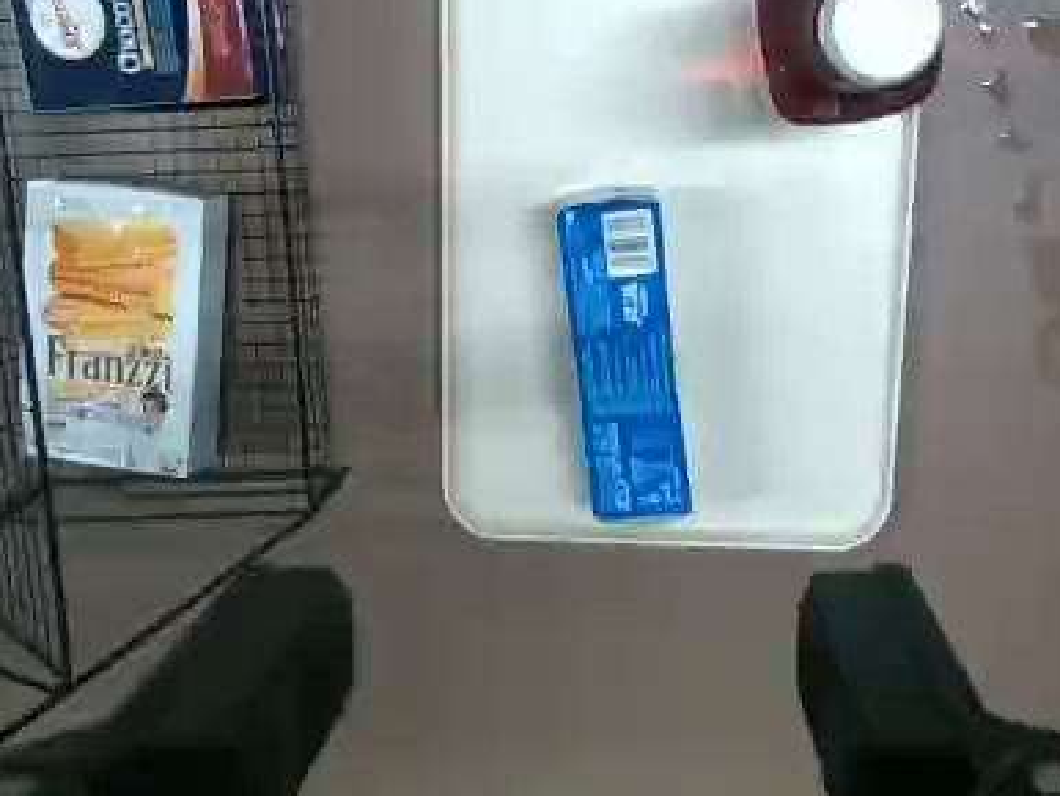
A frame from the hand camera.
Prompt: Give the horizontal direction the white box at (130, 325) has to move in to be centred in the image.
Response: Right.

Prompt: In terms of width, is the white box at (130, 325) smaller than 20 centimetres? Write 1 for yes and 0 for no.
Response: 1

